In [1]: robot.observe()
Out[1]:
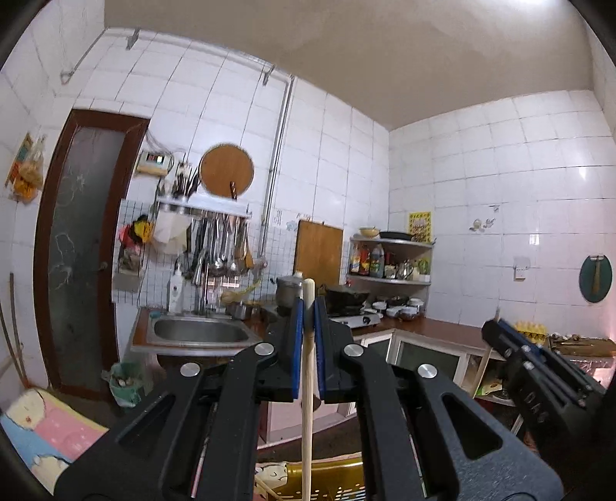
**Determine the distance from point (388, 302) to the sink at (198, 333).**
166 centimeters

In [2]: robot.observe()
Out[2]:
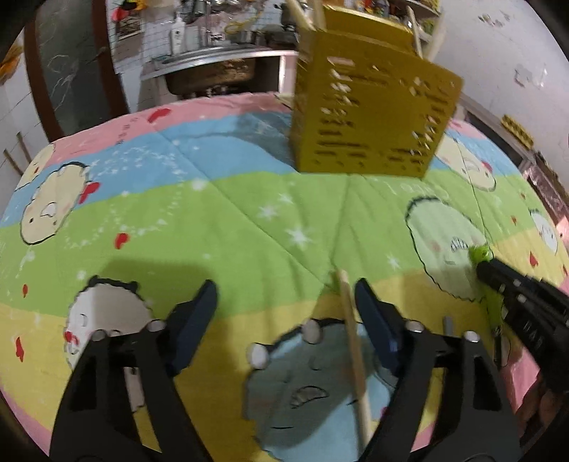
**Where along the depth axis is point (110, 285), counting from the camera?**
12 centimeters

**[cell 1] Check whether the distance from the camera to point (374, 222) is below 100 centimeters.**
No

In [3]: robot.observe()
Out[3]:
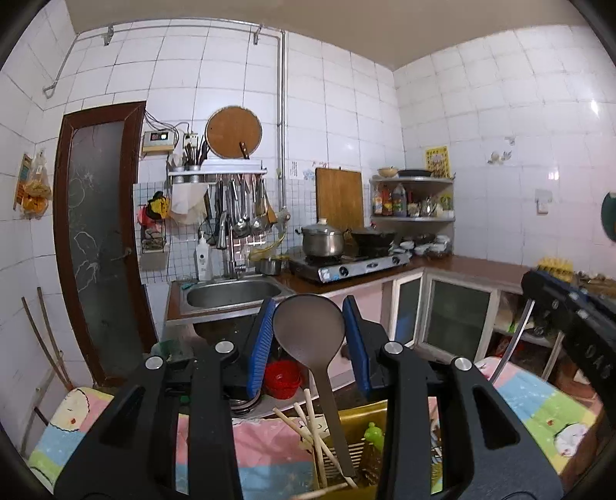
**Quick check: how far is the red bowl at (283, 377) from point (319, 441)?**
113 centimeters

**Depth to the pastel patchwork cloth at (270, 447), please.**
28 centimeters

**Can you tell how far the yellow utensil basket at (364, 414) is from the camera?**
20 centimeters

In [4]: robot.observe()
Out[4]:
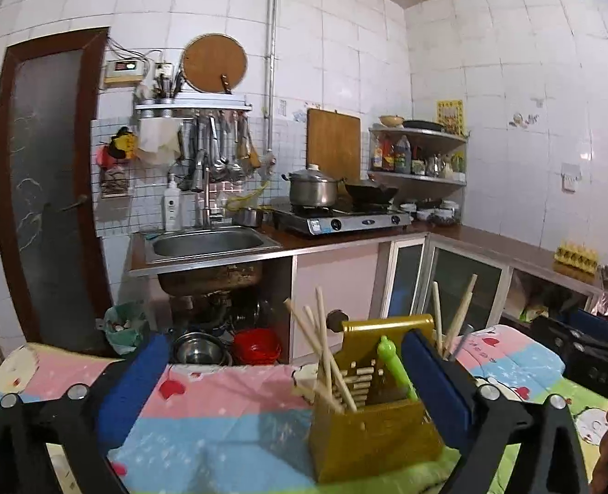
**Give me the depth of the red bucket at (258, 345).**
131 centimeters

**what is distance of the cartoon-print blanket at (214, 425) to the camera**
29 centimeters

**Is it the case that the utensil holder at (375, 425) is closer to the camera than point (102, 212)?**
Yes

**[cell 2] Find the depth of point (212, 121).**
24 centimeters

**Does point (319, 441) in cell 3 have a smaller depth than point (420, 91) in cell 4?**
Yes

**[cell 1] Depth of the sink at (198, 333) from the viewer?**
97 centimeters

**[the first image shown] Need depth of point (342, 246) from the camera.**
200 centimeters

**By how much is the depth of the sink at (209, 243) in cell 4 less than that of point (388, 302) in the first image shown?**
91 centimeters

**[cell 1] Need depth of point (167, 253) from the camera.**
112 centimeters

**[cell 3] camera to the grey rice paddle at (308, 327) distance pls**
11 centimeters

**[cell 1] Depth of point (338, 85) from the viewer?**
179 centimeters

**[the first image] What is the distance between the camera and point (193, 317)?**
116 centimeters

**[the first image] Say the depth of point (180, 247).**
118 centimeters

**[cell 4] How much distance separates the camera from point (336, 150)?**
178 centimeters

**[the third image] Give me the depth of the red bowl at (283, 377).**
117 centimeters

